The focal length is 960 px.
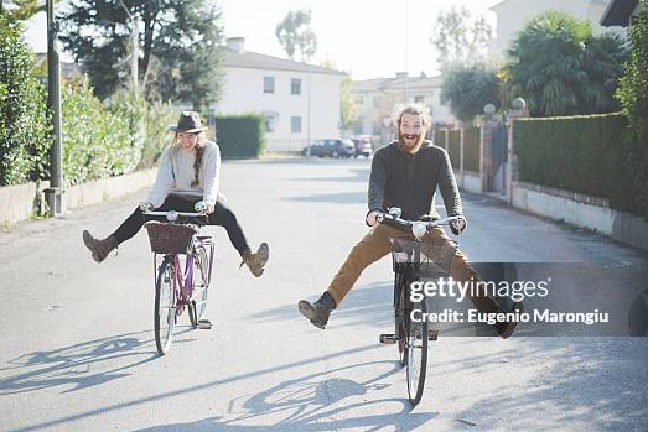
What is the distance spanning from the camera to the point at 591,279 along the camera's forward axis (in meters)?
11.2

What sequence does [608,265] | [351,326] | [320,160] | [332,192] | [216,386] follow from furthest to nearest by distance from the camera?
[320,160]
[332,192]
[608,265]
[351,326]
[216,386]

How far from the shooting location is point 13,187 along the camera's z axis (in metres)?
17.6

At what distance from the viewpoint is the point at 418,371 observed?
6046mm

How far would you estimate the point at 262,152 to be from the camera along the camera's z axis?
67.1m

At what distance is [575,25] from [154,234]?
98.4 feet

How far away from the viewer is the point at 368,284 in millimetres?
10960

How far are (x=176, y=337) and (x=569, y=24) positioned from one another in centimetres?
2937

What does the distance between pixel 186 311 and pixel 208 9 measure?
37742 mm

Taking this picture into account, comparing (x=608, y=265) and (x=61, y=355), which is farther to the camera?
(x=608, y=265)

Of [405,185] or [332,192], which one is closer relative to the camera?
[405,185]

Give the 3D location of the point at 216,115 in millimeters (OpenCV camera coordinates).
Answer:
(-7394, -6884, 65582)

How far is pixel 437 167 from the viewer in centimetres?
667

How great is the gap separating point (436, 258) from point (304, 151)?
68.9 metres

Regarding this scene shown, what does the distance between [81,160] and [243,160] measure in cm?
4076

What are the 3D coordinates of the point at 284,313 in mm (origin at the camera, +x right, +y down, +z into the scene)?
(-379, 935, 9127)

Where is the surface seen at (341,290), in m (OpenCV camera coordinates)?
(0.12, 0.53, 6.76)

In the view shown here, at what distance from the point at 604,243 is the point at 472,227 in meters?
3.53

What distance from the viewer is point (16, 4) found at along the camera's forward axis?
35063mm

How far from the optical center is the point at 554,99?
3322 cm

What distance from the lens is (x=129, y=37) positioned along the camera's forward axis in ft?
144

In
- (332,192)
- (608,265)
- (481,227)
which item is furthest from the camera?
(332,192)

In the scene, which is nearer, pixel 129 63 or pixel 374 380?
pixel 374 380
